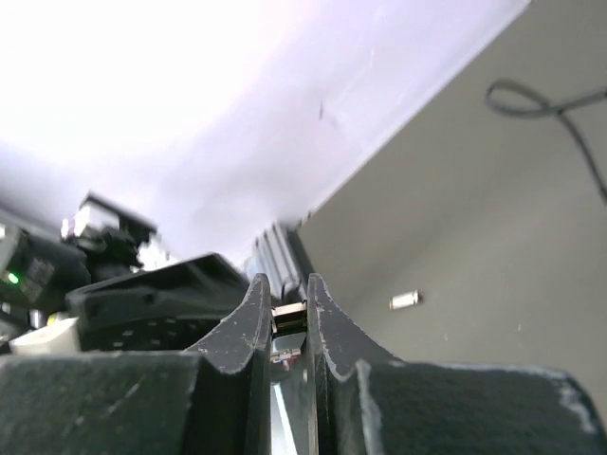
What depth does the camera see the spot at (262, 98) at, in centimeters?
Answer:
~72.4 cm.
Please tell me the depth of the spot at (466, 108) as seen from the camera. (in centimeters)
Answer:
~67.0 cm.
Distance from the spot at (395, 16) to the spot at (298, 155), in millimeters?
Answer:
~328 mm.
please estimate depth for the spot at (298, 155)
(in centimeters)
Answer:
~82.5 cm.
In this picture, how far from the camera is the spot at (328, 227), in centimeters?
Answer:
~78.1 cm.
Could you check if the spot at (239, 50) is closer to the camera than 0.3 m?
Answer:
No.
